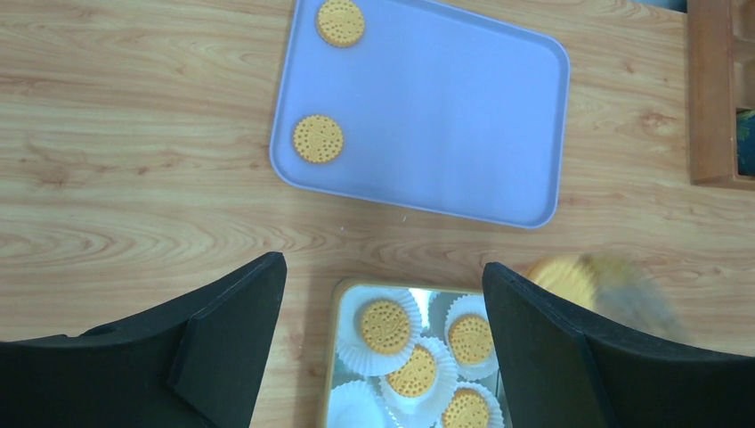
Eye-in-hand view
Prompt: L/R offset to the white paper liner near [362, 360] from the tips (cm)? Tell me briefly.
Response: That's 2.0 centimetres left.

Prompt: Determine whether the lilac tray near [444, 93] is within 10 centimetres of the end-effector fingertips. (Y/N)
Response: N

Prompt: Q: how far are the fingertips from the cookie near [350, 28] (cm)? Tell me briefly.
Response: 31.5 centimetres away.

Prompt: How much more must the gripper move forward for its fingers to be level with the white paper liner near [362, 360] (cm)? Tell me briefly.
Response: 4.1 centimetres or so.

